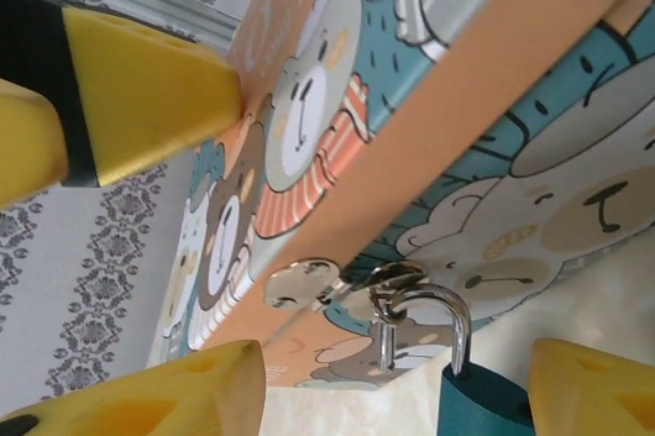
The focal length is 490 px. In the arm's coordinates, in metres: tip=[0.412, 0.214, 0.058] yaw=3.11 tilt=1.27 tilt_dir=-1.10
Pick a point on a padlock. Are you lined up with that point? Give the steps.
Padlock: at (486, 434)
Spot straight below the gripper: (519, 378)
Error right in the image: about -0.006 m
Error up in the image: about -0.011 m
Image right, in the arm's axes = (cos(yaw), sin(yaw)) = (cos(3.11), sin(3.11)) = (-1.000, 0.032)
Image up, in the arm's axes = (-sin(yaw), cos(yaw)) = (-0.032, -1.000)
Move = error right * image right + error up * image up = -0.006 * (-1.000, 0.032) + (-0.011) * (-0.032, -1.000) = (0.006, 0.011) m
New position = tip + move = (0.412, 0.214) + (0.006, 0.011) = (0.418, 0.225) m
Length of the move = sqrt(0.006^2 + 0.011^2) = 0.013 m
Lined up (within 0.02 m)? 0.013 < 0.02, so yes
